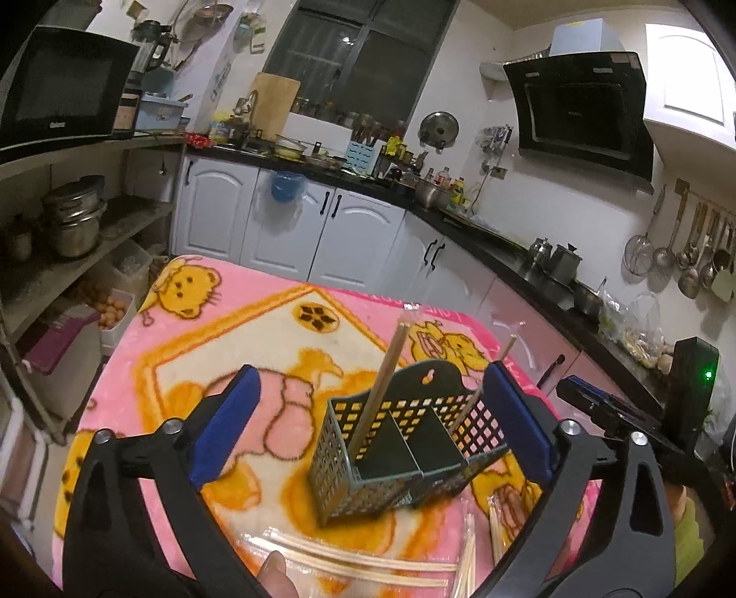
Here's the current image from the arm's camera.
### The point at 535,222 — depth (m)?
1.304 meters

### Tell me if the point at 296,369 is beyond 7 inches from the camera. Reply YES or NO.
YES

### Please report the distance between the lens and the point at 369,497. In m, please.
0.186 meters

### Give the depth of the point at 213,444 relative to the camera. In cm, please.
7.0 centimeters

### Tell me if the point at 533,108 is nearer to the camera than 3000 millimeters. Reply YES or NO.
YES

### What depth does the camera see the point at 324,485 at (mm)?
204 millimeters

